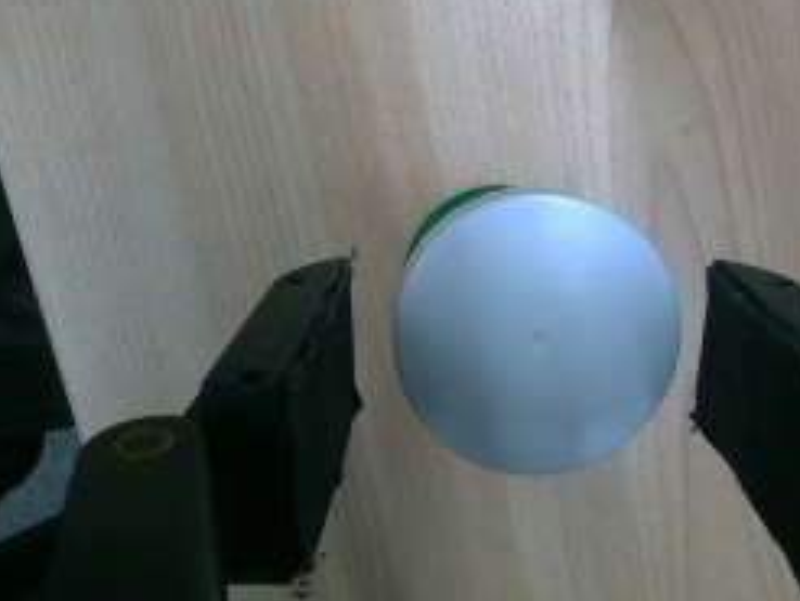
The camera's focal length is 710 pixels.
- width (the silver-capped green container at pixel (534, 329)): 0.04 meters
- range to the silver-capped green container at pixel (534, 329): 0.09 meters
